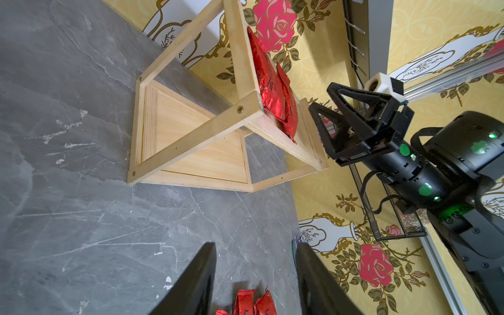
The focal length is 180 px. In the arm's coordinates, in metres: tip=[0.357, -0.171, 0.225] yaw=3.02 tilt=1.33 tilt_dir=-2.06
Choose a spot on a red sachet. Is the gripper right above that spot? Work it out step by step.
Red sachet: at (270, 85)
Spot straight below the gripper: (87, 276)
Offset right in the picture ≈ 0.004 m
Offset up in the picture ≈ 0.138 m
Picture right, in the arm's axes = (cos(yaw), sin(yaw)) = (cos(3.02), sin(3.02)) = (-0.993, 0.121)
Picture up, in the arm's axes = (-sin(yaw), cos(yaw)) = (-0.121, -0.993)
Move = offset right × picture right + offset up × picture up = 0.004 × (-0.993, 0.121) + 0.138 × (-0.121, -0.993) = (-0.021, -0.137) m
Goal = tip + move = (0.357, -0.171) + (-0.021, -0.137) = (0.336, -0.308) m
Length of the move = √((-0.021)² + (-0.137)²) = 0.139 m
Lined up (within 0.02 m)? 0.139 ≥ 0.02, so no
